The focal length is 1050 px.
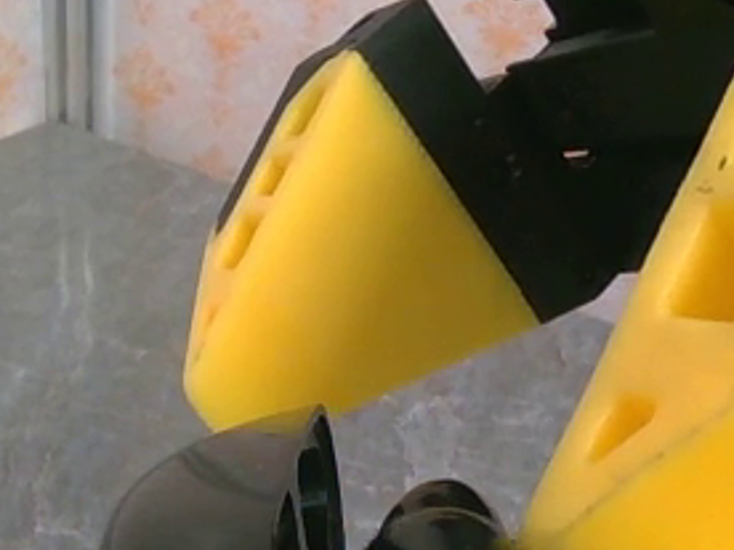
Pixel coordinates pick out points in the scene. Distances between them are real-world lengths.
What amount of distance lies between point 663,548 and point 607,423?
0.034 ft

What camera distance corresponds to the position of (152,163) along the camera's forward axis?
79.8cm

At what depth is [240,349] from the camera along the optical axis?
158 mm

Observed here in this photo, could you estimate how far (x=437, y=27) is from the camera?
0.173 metres

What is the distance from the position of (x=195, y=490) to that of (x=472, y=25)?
2.207 feet

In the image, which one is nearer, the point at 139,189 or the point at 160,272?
the point at 160,272

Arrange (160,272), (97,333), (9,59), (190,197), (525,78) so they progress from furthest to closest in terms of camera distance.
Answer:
(9,59) → (190,197) → (160,272) → (97,333) → (525,78)

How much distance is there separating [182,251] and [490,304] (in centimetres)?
52.6

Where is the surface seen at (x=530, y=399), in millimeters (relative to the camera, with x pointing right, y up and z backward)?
(94, -72, -591)

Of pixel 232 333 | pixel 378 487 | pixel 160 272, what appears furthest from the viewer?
pixel 160 272

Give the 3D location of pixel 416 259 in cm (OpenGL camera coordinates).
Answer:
(0.8, 0.2, -17.2)

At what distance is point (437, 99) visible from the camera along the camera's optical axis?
0.173 meters

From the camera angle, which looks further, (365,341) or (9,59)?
(9,59)

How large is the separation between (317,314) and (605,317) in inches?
22.65

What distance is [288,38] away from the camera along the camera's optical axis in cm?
78.4

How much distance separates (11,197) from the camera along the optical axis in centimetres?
71.9

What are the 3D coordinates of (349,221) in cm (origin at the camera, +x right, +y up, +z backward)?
(-0.2, 0.8, -16.6)

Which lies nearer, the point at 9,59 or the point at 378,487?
the point at 378,487

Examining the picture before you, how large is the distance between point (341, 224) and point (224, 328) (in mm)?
25

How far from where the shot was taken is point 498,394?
23.27 inches

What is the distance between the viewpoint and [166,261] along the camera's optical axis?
67.1 cm

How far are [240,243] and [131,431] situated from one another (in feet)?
1.215

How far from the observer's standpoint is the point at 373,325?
0.168 meters
